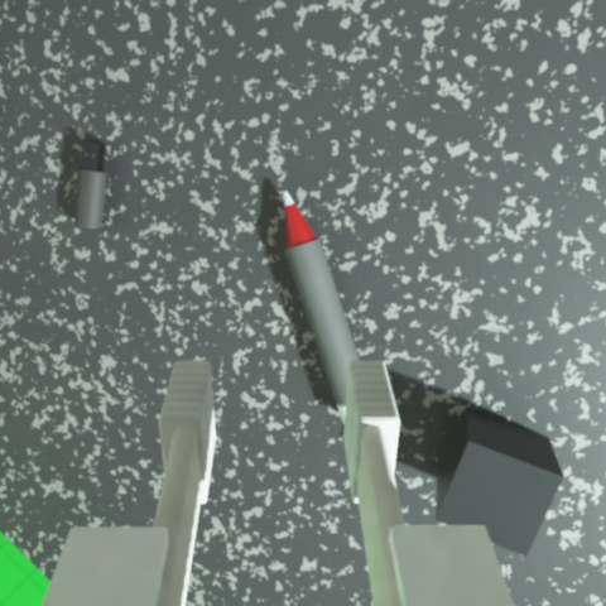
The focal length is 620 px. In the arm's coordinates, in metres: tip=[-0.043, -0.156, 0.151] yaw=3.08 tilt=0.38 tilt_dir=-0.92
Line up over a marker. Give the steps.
Marker: at (320, 301)
Where the gripper would land: (358, 294)
Error right in the image ≈ -0.013 m
Error up in the image ≈ -0.001 m
Image right, in the arm's axes = (cos(yaw), sin(yaw)) = (cos(3.08), sin(3.08)) = (-0.998, 0.062)
Image up, in the arm's axes = (-sin(yaw), cos(yaw)) = (-0.062, -0.998)
Move = error right × image right + error up × image up = -0.013 × (-0.998, 0.062) + (-0.001) × (-0.062, -0.998) = (0.013, 0.000) m
New position = tip + move = (-0.043, -0.156) + (0.013, 0.000) = (-0.030, -0.156) m
Distance to move = √(0.013² + 0.000²) = 0.013 m
Lined up already (within 0.02 m)? 0.013 < 0.02, so yes
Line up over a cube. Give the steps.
Cube: at (498, 480)
Where the gripper would land: (358, 294)
Error right in the image ≈ 0.058 m
Error up in the image ≈ -0.060 m
Image right, in the arm's axes = (cos(yaw), sin(yaw)) = (cos(3.08), sin(3.08)) = (-0.998, 0.062)
Image up, in the arm's axes = (-sin(yaw), cos(yaw)) = (-0.062, -0.998)
Move = error right × image right + error up × image up = 0.058 × (-0.998, 0.062) + (-0.060) × (-0.062, -0.998) = (-0.054, 0.063) m
New position = tip + move = (-0.043, -0.156) + (-0.054, 0.063) = (-0.097, -0.093) m
Distance to move = √((-0.054)² + 0.063²) = 0.083 m
Lined up already (within 0.02 m)? 0.083 ≥ 0.02, so no
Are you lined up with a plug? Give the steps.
Plug: at (91, 186)
Where the gripper would land: (358, 294)
Error right in the image ≈ -0.116 m
Error up in the image ≈ 0.044 m
Image right, in the arm's axes = (cos(yaw), sin(yaw)) = (cos(3.08), sin(3.08)) = (-0.998, 0.062)
Image up, in the arm's axes = (-sin(yaw), cos(yaw)) = (-0.062, -0.998)
Move = error right × image right + error up × image up = -0.116 × (-0.998, 0.062) + 0.044 × (-0.062, -0.998) = (0.113, -0.051) m
New position = tip + move = (-0.043, -0.156) + (0.113, -0.051) = (0.070, -0.207) m
Distance to move = √(0.113² + (-0.051)²) = 0.124 m
Lined up (within 0.02 m)? 0.124 ≥ 0.02, so no
